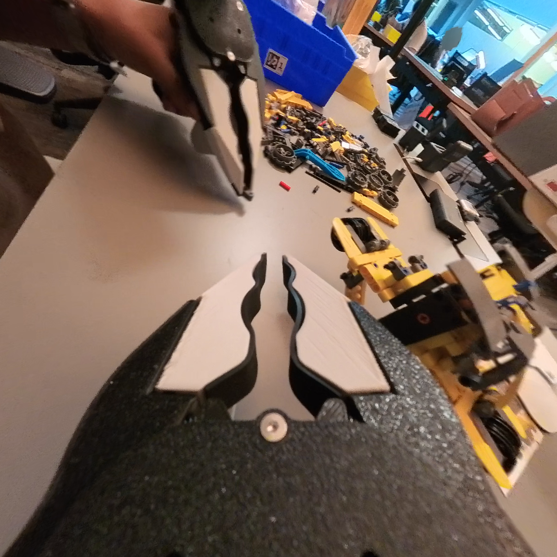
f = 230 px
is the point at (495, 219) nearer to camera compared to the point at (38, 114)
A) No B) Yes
A) No
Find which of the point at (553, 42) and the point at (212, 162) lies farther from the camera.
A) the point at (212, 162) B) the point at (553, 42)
B) the point at (553, 42)
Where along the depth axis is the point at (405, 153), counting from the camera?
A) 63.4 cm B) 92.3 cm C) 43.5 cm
A) 63.4 cm
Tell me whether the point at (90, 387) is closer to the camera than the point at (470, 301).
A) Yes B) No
B) No
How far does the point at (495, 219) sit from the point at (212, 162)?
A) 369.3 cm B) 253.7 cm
B) 253.7 cm
